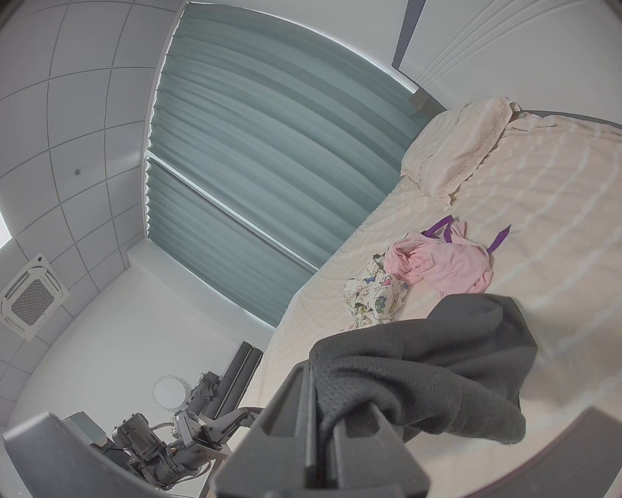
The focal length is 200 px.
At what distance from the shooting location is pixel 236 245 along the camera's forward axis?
7.606 feet

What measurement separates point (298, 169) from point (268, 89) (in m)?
0.710

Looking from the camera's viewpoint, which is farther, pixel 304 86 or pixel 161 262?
pixel 161 262

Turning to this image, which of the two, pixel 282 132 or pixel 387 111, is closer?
pixel 387 111

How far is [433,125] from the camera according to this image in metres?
0.805

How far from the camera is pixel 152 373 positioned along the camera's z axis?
194.0 centimetres

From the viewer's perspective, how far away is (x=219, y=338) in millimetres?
2728

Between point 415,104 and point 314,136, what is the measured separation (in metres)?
0.791

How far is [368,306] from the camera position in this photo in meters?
0.483

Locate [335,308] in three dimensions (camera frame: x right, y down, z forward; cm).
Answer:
(11.1, 26.8, 85.2)

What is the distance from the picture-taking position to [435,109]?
2.913 ft

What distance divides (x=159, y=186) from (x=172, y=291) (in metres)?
1.532

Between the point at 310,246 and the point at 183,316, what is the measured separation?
235.1cm

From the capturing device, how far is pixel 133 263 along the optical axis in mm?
2555

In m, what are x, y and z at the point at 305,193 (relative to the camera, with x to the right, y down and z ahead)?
(-0.053, -0.494, 1.732)

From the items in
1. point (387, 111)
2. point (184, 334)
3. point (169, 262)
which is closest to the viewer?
point (387, 111)

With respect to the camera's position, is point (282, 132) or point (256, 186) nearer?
point (282, 132)

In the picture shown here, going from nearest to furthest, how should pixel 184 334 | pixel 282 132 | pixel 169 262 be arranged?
pixel 282 132, pixel 184 334, pixel 169 262

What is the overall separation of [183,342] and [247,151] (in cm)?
273.9

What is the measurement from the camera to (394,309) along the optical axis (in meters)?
0.475

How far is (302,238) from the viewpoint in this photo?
78.84 inches

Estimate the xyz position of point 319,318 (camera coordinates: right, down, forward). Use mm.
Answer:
(43, 351, 949)

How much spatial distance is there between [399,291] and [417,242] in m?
0.141
